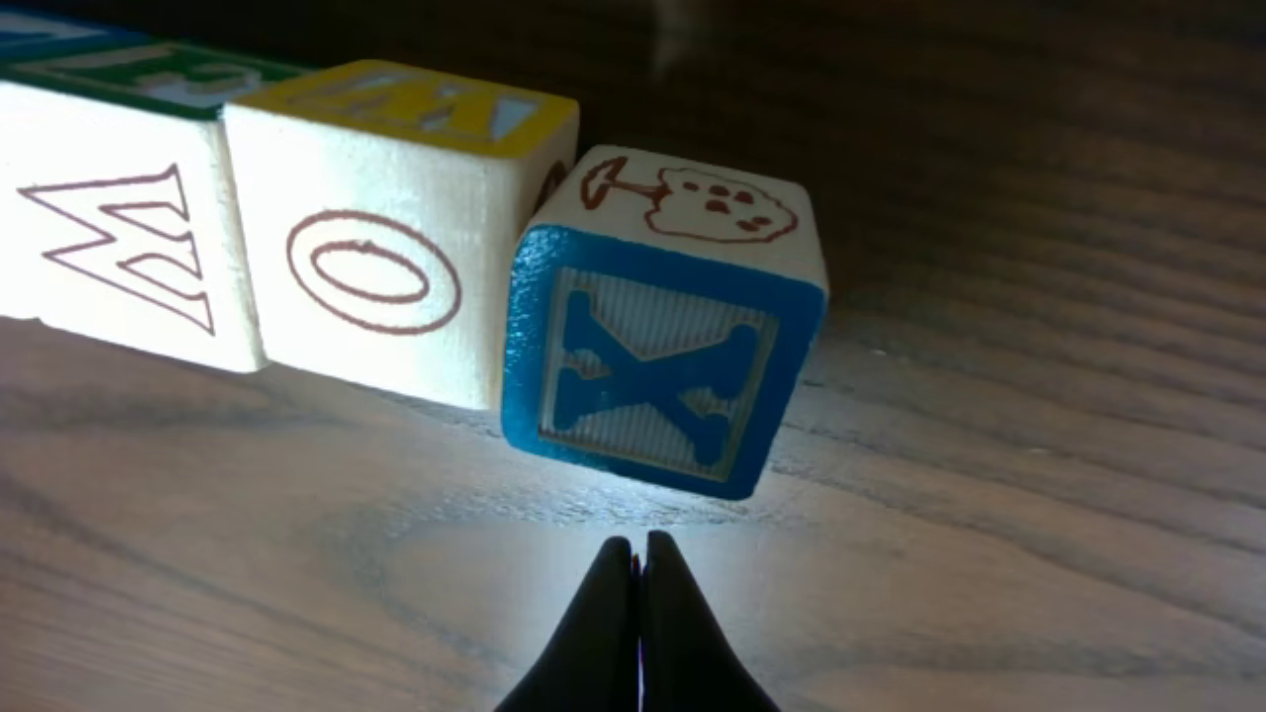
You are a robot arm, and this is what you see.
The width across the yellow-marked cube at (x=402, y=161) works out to 2.7 centimetres.
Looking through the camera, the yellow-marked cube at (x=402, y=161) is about 5.9 centimetres away.
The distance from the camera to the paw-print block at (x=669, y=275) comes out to 6.0 centimetres.
